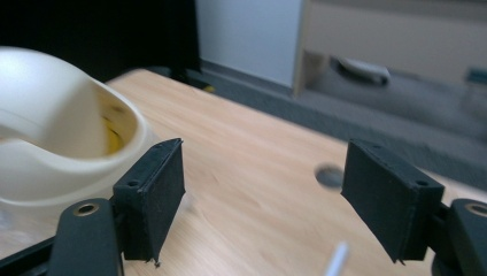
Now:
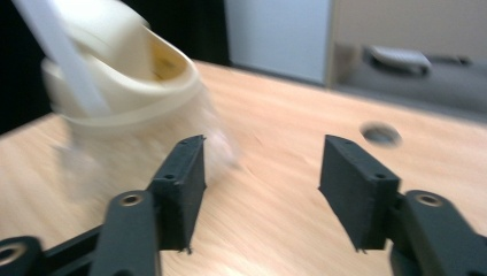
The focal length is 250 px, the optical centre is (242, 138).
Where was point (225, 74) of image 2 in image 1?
[188, 92]
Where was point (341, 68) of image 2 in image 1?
[309, 74]
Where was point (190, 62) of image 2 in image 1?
[140, 119]
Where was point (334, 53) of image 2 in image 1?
[303, 60]
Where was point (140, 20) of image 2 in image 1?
[83, 76]
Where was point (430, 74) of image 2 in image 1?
[389, 84]
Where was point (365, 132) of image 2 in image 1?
[318, 173]
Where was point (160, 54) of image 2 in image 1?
[109, 102]
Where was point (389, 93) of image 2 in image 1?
[352, 101]
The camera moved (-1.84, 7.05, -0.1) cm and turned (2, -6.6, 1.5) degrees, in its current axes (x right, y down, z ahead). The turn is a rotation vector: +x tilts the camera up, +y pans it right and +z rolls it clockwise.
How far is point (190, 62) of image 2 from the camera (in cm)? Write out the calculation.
Match in image 1: (140, 119)
Lens distortion: small
With the camera's turn undone = (140, 119) rotated by (-2, 6.6, -1.5) degrees = (172, 131)
Disparity in y = 131 - 62 = 69 px
Pixels from centre = 131 - 138 = -7 px
Depth = (focal length × move down - pixels from centre × move ahead) / disparity = (250 × 7.05 - (-7) × (-0.1)) / 69 = (1762.5 - 0.7) / 69 = 1761.8 / 69 = 25.5 cm
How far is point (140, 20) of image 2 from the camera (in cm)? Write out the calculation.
Match in image 1: (83, 76)
Lens distortion: small
With the camera's turn undone = (83, 76) rotated by (-2, 6.6, -1.5) degrees = (121, 92)
Disparity in y = 92 - 20 = 72 px
Pixels from centre = 92 - 138 = -46 px
Depth = (focal length × move down - pixels from centre × move ahead) / disparity = (250 × 7.05 - (-46) × (-0.1)) / 72 = (1762.5 - 4.6) / 72 = 1757.9 / 72 = 24.4 cm
